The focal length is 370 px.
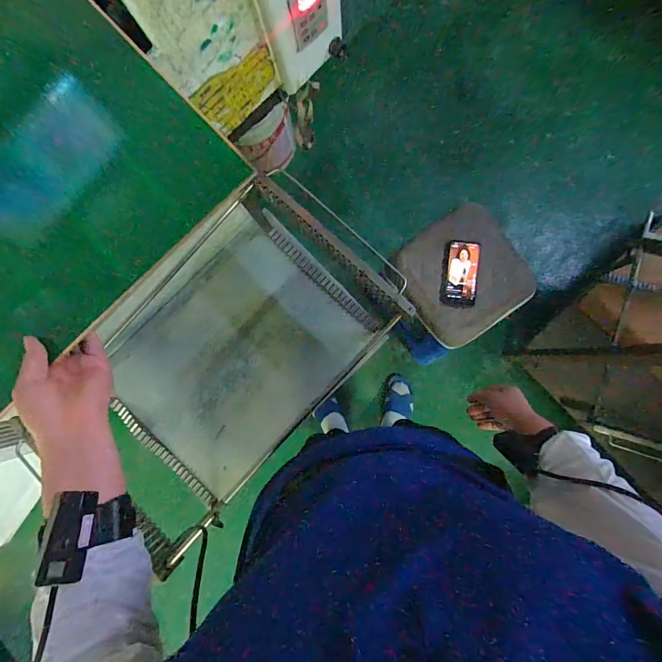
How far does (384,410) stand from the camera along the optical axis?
4.562ft

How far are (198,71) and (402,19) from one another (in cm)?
63.3

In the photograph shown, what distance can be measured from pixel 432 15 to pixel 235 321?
834mm

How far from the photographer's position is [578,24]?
74.9cm

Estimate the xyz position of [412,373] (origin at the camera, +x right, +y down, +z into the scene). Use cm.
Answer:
(30.4, 15.8, 138.2)

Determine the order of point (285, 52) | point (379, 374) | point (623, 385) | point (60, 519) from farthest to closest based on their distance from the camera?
point (379, 374) > point (623, 385) > point (285, 52) > point (60, 519)

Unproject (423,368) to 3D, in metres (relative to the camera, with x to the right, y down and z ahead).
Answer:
(0.343, 0.138, 1.374)

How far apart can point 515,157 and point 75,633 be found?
1077 mm

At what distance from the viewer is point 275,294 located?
0.934m

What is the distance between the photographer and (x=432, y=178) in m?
0.944

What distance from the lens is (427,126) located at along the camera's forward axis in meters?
0.923

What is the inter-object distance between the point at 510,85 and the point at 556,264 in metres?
0.968

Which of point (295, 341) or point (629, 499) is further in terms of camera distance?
point (295, 341)

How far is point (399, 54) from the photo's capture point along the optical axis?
89.6 centimetres

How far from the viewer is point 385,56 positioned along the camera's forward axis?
2.987 feet

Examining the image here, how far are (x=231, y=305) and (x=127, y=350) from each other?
0.905ft

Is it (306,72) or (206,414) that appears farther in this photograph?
(206,414)

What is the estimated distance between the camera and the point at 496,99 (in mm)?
827

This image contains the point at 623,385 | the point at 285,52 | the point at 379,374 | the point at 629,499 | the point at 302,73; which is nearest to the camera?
the point at 629,499

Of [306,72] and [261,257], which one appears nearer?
[306,72]

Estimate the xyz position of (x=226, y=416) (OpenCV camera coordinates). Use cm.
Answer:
(-25.8, 21.3, 91.7)

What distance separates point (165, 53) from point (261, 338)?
23.87 inches

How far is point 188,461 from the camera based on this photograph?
0.898 meters
